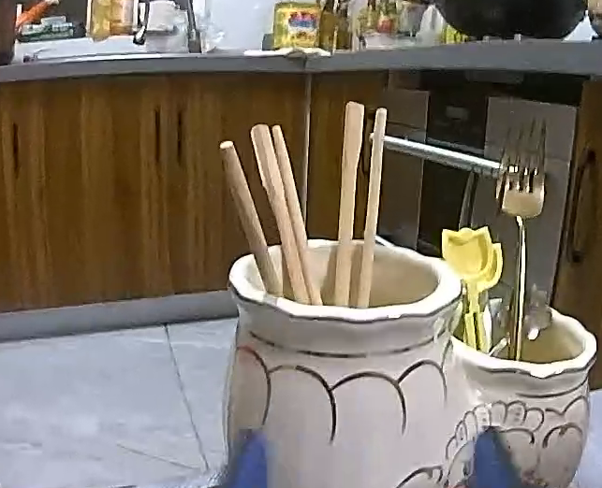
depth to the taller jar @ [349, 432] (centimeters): 18.2
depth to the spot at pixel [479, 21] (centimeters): 116.4
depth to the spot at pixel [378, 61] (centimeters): 117.6
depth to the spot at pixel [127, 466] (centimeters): 106.6
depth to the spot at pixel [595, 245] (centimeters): 66.7
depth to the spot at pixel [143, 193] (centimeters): 159.1
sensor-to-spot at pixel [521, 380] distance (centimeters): 21.6
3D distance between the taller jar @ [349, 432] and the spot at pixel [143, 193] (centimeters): 149.7
